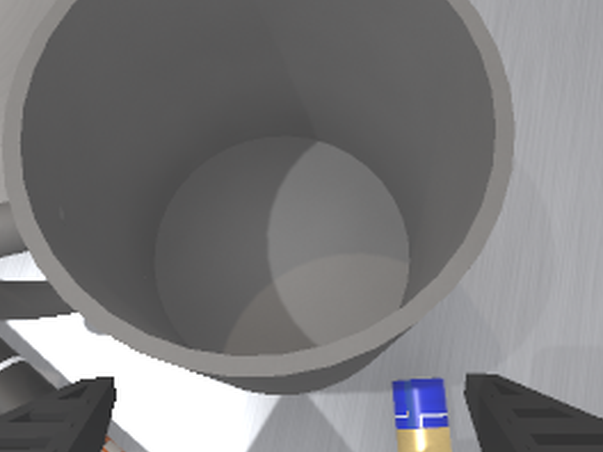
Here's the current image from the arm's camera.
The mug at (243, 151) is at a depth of 20 cm.
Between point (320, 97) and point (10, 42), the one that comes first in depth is point (10, 42).
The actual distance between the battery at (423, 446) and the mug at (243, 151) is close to 10 cm.
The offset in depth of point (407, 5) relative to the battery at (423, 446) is -5 cm.
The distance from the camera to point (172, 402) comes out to 18 cm.
